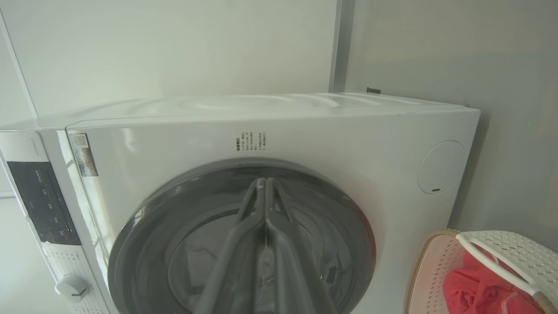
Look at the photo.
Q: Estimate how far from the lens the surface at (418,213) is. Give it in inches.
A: Approximately 18.8 in
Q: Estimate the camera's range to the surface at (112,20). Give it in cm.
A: Approximately 83.6 cm
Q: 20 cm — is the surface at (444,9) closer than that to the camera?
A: Nope
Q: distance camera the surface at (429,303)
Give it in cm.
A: Approximately 45.5 cm
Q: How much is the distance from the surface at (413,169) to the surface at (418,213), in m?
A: Approximately 0.102 m
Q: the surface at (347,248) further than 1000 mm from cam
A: Nope
